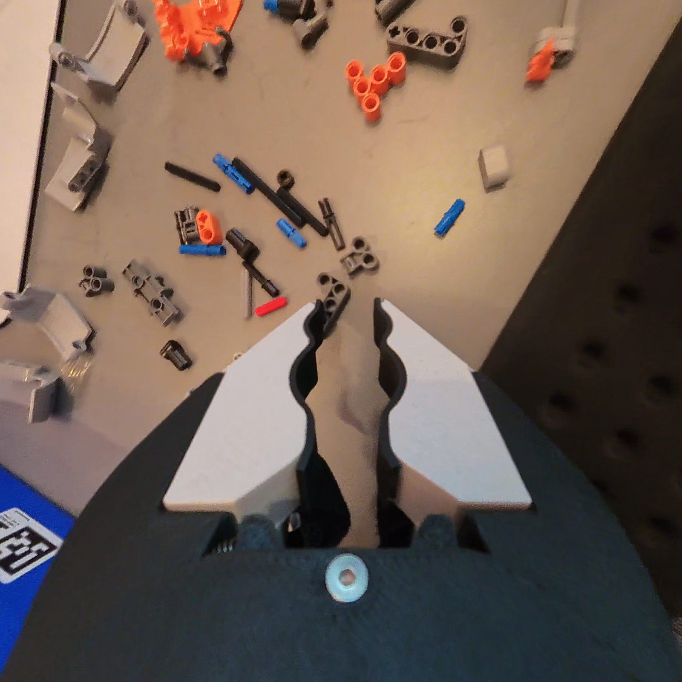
From the camera's viewpoint, is the dark grey short beam at pixel (336, 292) closer in than the spot at pixel (174, 494)? (yes/no)
Answer:
no
What's the straight distance from the dark grey short beam at pixel (336, 292) over to the black perforated board at pixel (627, 285)?
Answer:
A straight line from the dark grey short beam at pixel (336, 292) to the black perforated board at pixel (627, 285) would be 4.3 in long.
What's the distance to the grey connector at pixel (361, 260) from the camera position?
Answer:
Measured from the camera, the grey connector at pixel (361, 260) is 6.0 in away.
What distance separates the black perforated board at pixel (627, 285) from the camera?
Answer:
The depth of the black perforated board at pixel (627, 285) is 4.5 in.
Guess how far the grey table at pixel (406, 161) is from the lens.
Answer:
The range from the camera to the grey table at pixel (406, 161) is 5.9 in.
Tell me if the spot at pixel (217, 365) is beyond 5 in from the camera. (yes/no)
Answer:
yes
